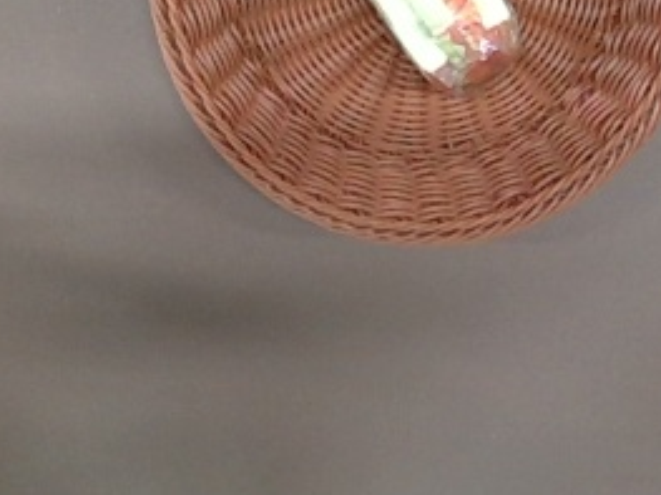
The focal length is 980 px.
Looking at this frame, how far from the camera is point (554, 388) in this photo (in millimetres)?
644

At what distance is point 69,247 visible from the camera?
0.622 m

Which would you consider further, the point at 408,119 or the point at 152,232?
the point at 152,232

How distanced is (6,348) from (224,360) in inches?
5.75

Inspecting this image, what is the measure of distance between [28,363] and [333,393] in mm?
204

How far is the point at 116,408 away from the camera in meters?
0.661

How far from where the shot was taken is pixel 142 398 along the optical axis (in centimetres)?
65.7

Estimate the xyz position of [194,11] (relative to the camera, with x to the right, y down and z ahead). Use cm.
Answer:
(-7.3, -12.7, 53.1)

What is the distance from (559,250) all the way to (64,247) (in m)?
0.313

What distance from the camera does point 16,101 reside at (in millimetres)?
592

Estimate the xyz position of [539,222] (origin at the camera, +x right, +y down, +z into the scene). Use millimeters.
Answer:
(130, -15, 606)

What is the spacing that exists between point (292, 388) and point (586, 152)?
0.815ft

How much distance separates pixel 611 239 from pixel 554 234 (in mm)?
36

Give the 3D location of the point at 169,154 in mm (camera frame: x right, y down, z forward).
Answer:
(-98, -56, 599)

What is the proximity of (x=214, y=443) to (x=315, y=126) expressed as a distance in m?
0.236

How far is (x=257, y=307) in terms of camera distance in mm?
632

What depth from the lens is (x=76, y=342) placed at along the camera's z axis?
0.645 meters

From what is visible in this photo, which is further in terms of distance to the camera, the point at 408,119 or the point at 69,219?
the point at 69,219

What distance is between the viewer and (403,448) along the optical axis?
0.663 metres

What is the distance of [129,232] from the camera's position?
618 mm
